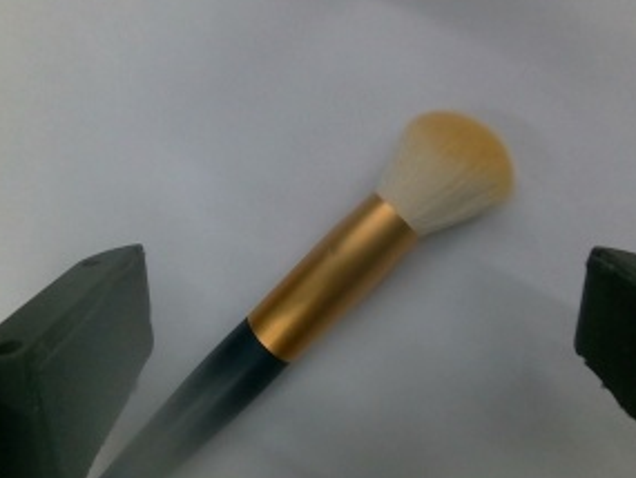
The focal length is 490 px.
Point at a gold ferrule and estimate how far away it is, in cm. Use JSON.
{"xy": [353, 257], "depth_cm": 11.8}
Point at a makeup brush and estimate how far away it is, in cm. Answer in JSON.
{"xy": [449, 173], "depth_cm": 11.2}
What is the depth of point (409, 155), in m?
0.12
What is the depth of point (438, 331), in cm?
13.2
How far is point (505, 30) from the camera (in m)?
0.14
